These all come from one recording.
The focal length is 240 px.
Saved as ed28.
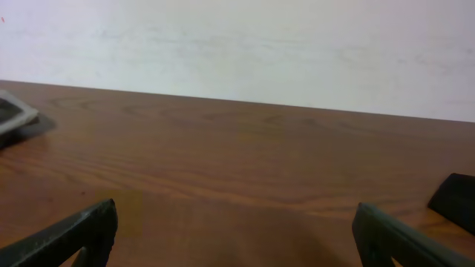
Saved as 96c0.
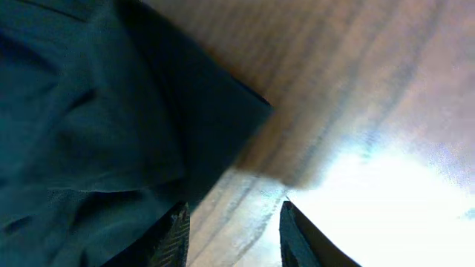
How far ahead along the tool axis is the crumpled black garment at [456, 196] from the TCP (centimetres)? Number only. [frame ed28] 17.3
